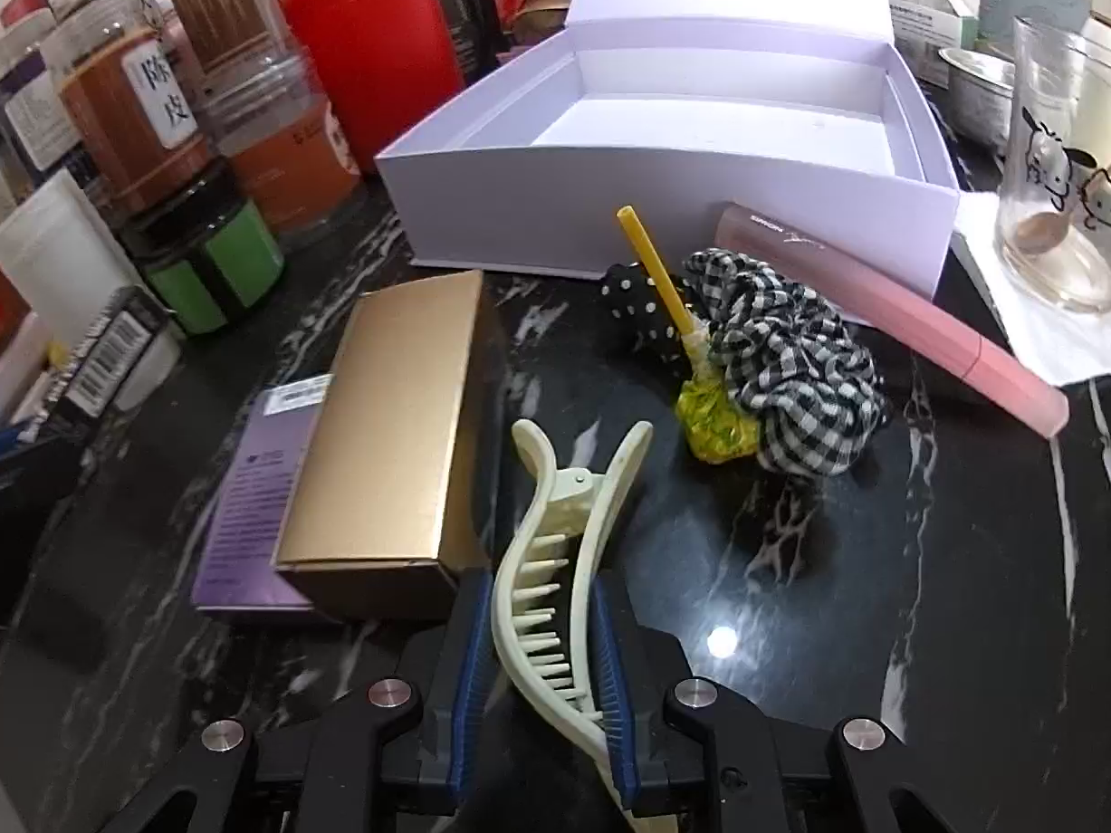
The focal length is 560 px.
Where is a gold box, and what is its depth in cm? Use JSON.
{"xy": [390, 504], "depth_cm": 11.9}
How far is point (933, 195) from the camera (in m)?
0.122
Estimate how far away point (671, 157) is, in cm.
15.5
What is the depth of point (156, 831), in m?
0.046
